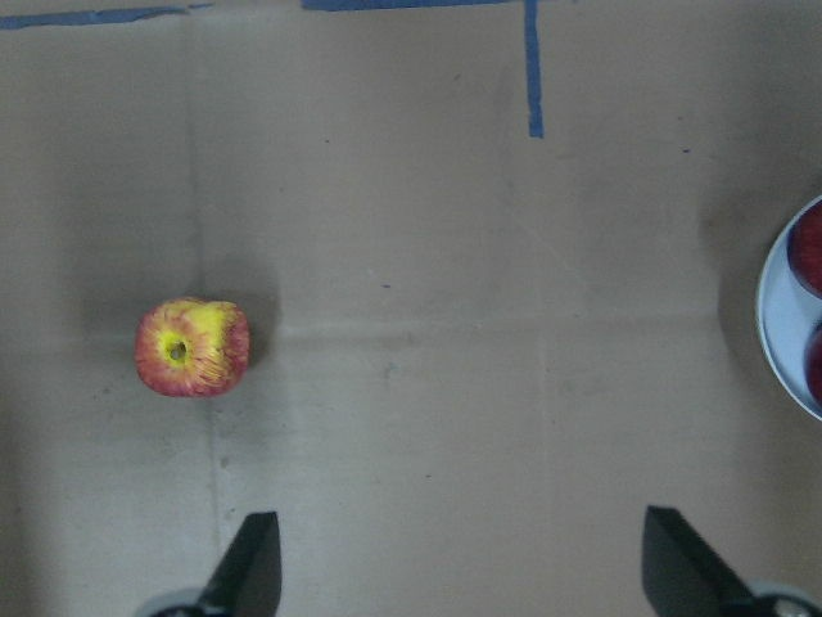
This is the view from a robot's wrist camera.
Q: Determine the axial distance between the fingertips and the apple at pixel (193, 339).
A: 207mm.
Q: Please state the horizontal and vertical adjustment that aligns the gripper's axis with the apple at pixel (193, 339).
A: 149mm to the left, then 18mm up.
